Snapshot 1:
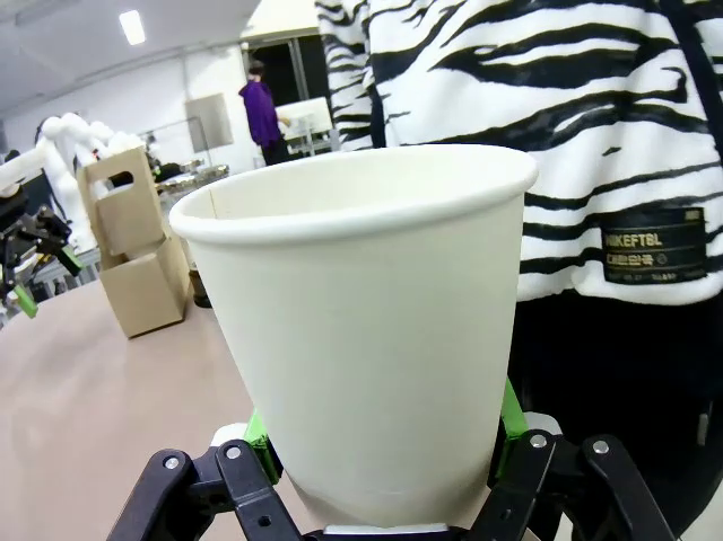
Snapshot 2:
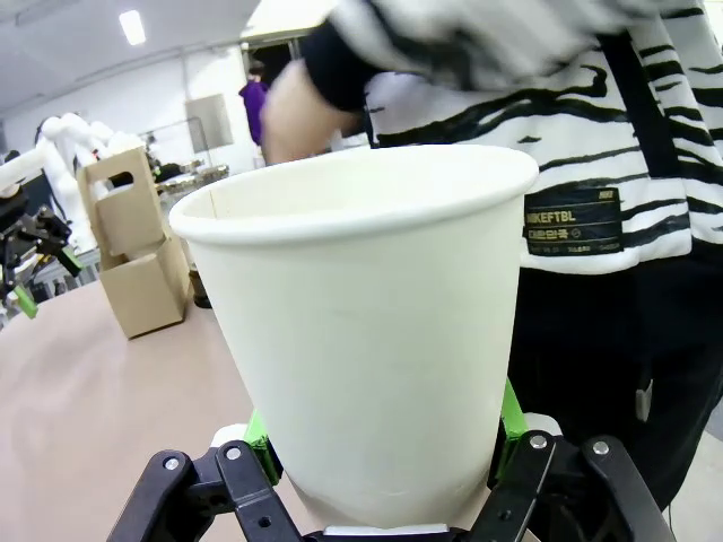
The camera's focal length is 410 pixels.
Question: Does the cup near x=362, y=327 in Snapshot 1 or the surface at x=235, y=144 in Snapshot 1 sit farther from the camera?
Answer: surface at x=235, y=144 in Snapshot 1

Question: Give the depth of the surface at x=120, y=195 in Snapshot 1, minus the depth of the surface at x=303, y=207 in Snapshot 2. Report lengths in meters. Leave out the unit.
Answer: 0.354

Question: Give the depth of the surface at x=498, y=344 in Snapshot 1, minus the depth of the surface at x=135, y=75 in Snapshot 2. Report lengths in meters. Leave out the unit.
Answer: -4.725

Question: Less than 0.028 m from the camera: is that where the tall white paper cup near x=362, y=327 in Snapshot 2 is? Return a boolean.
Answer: False

